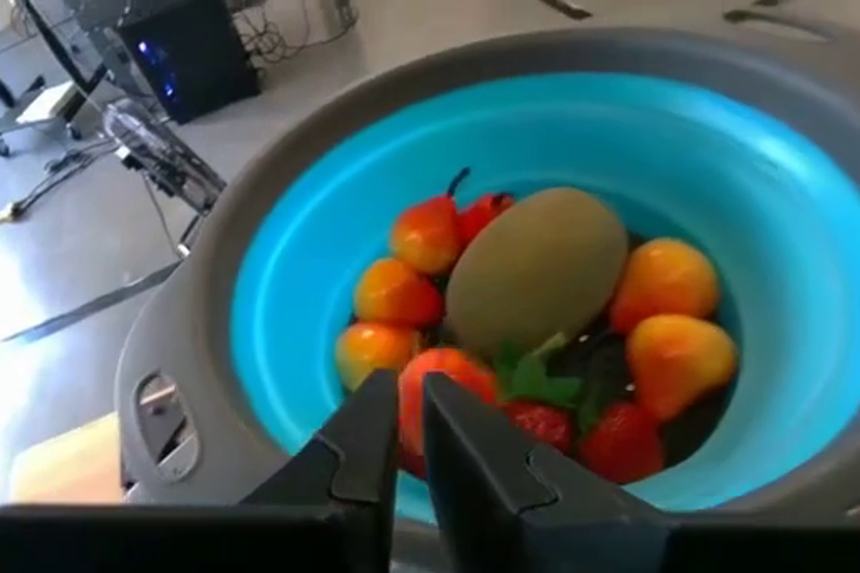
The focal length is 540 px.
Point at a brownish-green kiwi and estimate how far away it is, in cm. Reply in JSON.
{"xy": [537, 273], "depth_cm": 18.0}
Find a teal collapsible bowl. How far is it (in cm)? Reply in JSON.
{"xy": [708, 124], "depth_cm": 17.7}
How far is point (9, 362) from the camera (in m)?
1.907
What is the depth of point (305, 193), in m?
0.216
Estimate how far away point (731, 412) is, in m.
0.151
